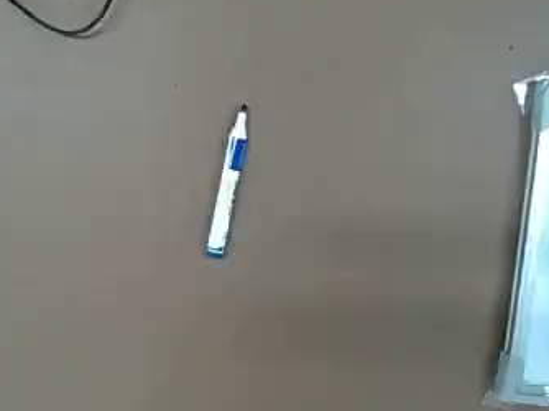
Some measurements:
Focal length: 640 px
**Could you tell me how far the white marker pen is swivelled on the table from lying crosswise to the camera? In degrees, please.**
78

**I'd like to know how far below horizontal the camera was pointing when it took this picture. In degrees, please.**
83

